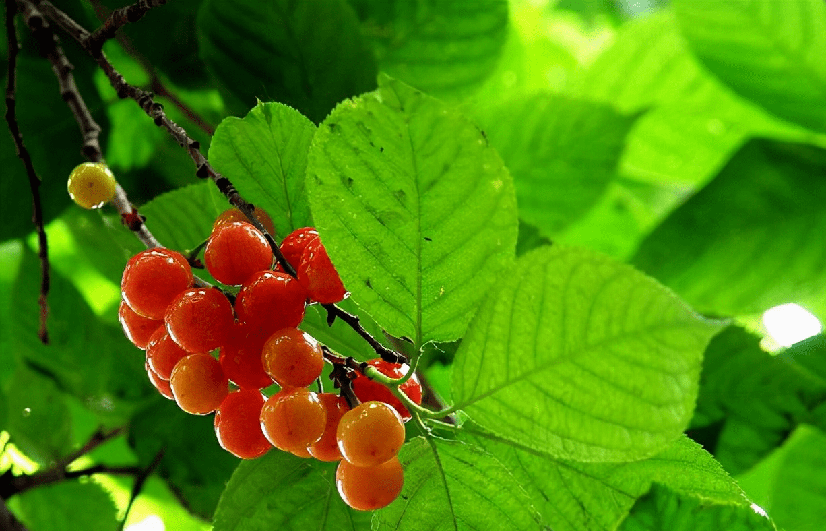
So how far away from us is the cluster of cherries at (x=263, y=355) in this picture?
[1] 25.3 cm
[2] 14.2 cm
1
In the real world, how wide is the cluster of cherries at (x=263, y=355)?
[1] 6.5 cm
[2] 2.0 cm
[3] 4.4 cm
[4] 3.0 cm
3
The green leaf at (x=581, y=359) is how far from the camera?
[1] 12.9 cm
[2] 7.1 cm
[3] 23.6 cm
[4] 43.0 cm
3
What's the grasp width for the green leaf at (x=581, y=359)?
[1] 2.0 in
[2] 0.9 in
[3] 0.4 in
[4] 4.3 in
1
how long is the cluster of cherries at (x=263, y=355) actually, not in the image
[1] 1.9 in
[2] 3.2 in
2
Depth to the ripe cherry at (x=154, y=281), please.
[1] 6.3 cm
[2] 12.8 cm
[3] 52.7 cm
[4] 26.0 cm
4
